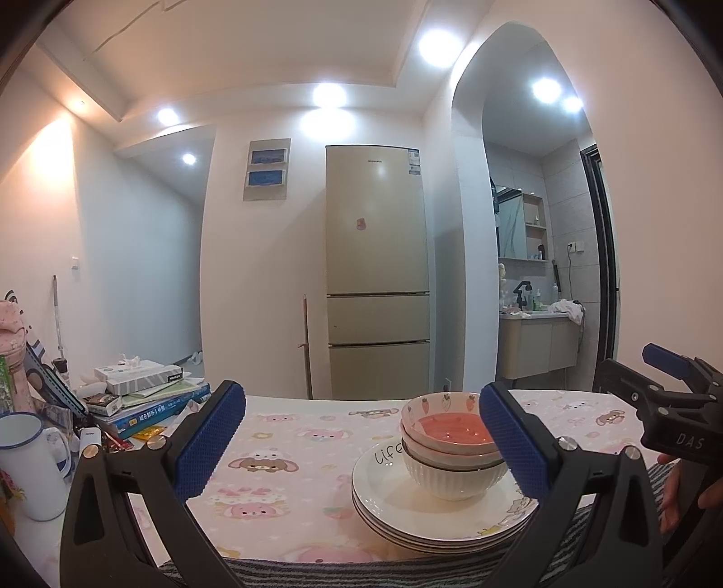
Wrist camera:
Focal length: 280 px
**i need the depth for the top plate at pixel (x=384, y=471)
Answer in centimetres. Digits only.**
27.9

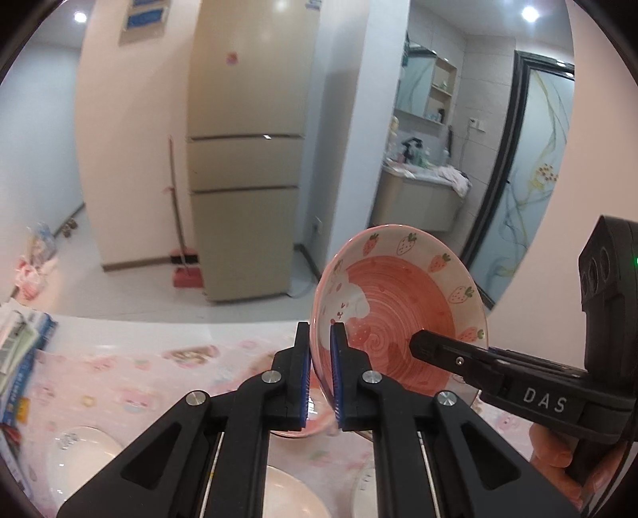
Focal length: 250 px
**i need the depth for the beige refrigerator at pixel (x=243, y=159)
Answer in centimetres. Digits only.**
95.6

